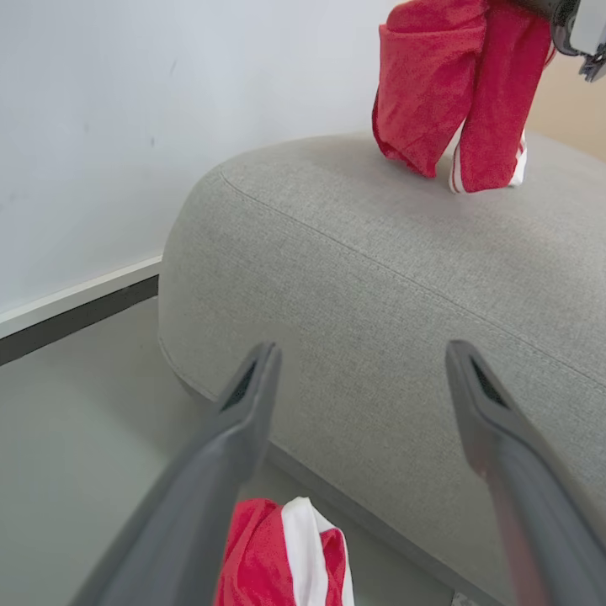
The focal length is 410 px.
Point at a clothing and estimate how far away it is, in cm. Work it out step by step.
Location: (463, 51)
Endpoints: (379, 87), (531, 100)
Size in the image = √((531 - 379)² + (100 - 87)²) = 153 px
Actual size ≈ 12.2 cm
Depth = focal length · actual size / size in the image = 410 · 12.2 / 153 = 32.7 cm
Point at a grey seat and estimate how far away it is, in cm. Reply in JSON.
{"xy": [336, 259], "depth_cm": 32.5}
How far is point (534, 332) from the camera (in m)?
0.294
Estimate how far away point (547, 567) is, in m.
0.060
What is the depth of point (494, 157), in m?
0.342
